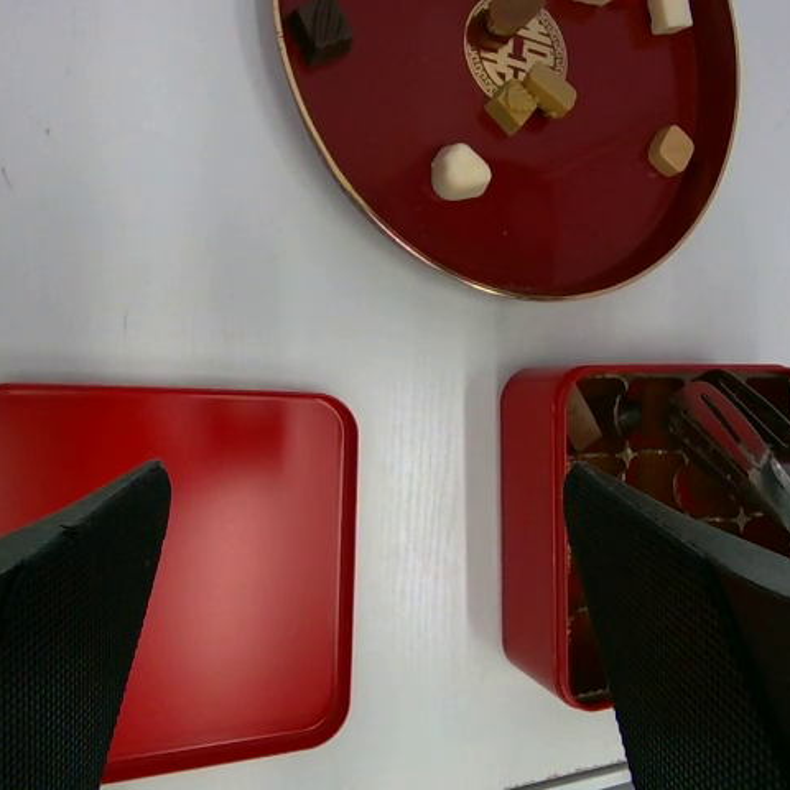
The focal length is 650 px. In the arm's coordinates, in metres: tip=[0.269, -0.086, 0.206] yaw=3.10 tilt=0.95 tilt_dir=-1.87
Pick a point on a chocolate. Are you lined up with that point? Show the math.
Chocolate: at (318, 23)
Where the gripper would land if it went straight down: (242, 446)
Gap right in the image ≈ 0.031 m
Gap up in the image ≈ 0.212 m
Image right, in the arm's axes = (cos(yaw), sin(yaw)) = (cos(3.10), sin(3.10)) = (-0.999, 0.042)
Image up, in the arm's axes = (-sin(yaw), cos(yaw)) = (-0.042, -0.999)
Move = gap right × image right + gap up × image up = 0.031 × (-0.999, 0.042) + 0.212 × (-0.042, -0.999) = (-0.040, -0.210) m
Goal = tip + move = (0.269, -0.086) + (-0.040, -0.210) = (0.229, -0.296) m
Length of the move = √((-0.040)² + (-0.210)²) = 0.214 m
Lined up (within 0.02 m)? 0.214 ≥ 0.02, so no
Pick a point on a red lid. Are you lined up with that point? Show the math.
Red lid: at (241, 665)
Where the gripper would land if it went straight down: (242, 446)
Gap right in the image ≈ 0.001 m
Gap up in the image ≈ -0.112 m
Image right, in the arm's axes = (cos(yaw), sin(yaw)) = (cos(3.10), sin(3.10)) = (-0.999, 0.042)
Image up, in the arm's axes = (-sin(yaw), cos(yaw)) = (-0.042, -0.999)
Move = gap right × image right + gap up × image up = 0.001 × (-0.999, 0.042) + (-0.112) × (-0.042, -0.999) = (0.004, 0.112) m
Goal = tip + move = (0.269, -0.086) + (0.004, 0.112) = (0.273, 0.026) m
Length of the move = √(0.004² + 0.112²) = 0.112 m
Lined up (within 0.02 m)? 0.112 ≥ 0.02, so no
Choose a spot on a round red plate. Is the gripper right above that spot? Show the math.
Round red plate: at (578, 218)
Where the gripper would land if it went straight down: (242, 446)
Gap right in the image ≈ 0.200 m
Gap up in the image ≈ 0.136 m
Image right, in the arm's axes = (cos(yaw), sin(yaw)) = (cos(3.10), sin(3.10)) = (-0.999, 0.042)
Image up, in the arm's axes = (-sin(yaw), cos(yaw)) = (-0.042, -0.999)
Move = gap right × image right + gap up × image up = 0.200 × (-0.999, 0.042) + 0.136 × (-0.042, -0.999) = (-0.206, -0.127) m
Goal = tip + move = (0.269, -0.086) + (-0.206, -0.127) = (0.063, -0.213) m
Length of the move = √((-0.206)² + (-0.127)²) = 0.242 m
Lined up (within 0.02 m)? 0.242 ≥ 0.02, so no
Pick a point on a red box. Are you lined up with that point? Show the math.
Red box: at (548, 637)
Where the gripper would land if it went straight down: (242, 446)
Gap right in the image ≈ 0.155 m
Gap up in the image ≈ -0.102 m
Image right, in the arm's axes = (cos(yaw), sin(yaw)) = (cos(3.10), sin(3.10)) = (-0.999, 0.042)
Image up, in the arm's axes = (-sin(yaw), cos(yaw)) = (-0.042, -0.999)
Move = gap right × image right + gap up × image up = 0.155 × (-0.999, 0.042) + (-0.102) × (-0.042, -0.999) = (-0.151, 0.108) m
Goal = tip + move = (0.269, -0.086) + (-0.151, 0.108) = (0.118, 0.022) m
Length of the move = √((-0.151)² + 0.108²) = 0.186 m
Lined up (within 0.02 m)? 0.186 ≥ 0.02, so no
